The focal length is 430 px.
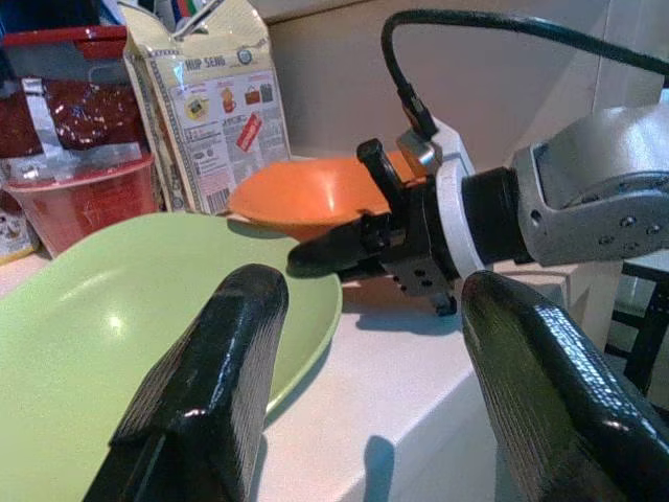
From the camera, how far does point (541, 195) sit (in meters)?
0.180

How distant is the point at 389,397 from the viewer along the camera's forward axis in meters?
0.207

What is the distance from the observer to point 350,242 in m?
0.230

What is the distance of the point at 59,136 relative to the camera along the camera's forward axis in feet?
1.410

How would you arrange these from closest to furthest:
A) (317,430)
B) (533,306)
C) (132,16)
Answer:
(533,306) < (317,430) < (132,16)

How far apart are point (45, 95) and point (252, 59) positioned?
20.8 cm

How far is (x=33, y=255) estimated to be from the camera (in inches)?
17.09

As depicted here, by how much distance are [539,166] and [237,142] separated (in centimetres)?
35.6

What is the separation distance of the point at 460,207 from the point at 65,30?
49.7cm

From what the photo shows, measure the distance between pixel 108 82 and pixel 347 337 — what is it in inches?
17.44

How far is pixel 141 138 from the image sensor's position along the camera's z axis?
46.5 cm

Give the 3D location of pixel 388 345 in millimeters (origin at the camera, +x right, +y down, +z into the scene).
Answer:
(28, 54, 241)

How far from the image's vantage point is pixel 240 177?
0.482 metres

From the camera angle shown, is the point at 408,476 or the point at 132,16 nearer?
the point at 408,476

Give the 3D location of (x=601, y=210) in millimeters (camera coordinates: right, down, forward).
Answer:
(103, -15, 167)

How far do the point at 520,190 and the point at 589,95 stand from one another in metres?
0.170

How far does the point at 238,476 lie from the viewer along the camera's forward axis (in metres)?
0.067

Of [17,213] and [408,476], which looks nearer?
[408,476]

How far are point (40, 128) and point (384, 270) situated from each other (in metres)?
0.392

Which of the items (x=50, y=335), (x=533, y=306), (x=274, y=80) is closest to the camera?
(x=533, y=306)

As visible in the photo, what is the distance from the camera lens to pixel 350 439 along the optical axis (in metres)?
0.188

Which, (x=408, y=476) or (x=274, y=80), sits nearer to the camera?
(x=408, y=476)

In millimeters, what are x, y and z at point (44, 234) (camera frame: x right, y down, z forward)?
(-261, -13, 377)
